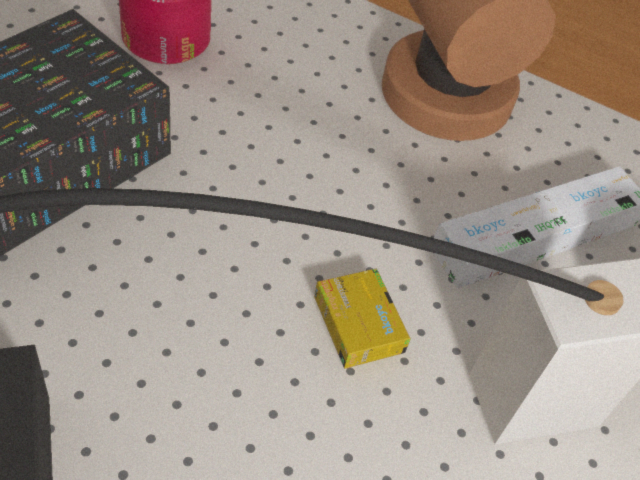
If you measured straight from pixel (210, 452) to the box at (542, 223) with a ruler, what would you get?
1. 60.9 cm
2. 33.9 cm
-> 2
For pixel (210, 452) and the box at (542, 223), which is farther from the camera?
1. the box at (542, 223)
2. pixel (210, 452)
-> 1
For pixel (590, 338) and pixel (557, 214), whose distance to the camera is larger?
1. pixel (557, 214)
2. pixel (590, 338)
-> 1
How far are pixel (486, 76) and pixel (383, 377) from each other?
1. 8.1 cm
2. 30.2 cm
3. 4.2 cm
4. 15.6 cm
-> 2
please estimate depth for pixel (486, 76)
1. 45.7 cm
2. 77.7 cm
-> 2
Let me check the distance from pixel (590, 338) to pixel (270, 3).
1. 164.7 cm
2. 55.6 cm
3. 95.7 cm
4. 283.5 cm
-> 2
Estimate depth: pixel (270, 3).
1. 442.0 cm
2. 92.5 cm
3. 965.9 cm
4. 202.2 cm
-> 2
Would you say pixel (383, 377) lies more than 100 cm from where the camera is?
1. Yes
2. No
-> 2
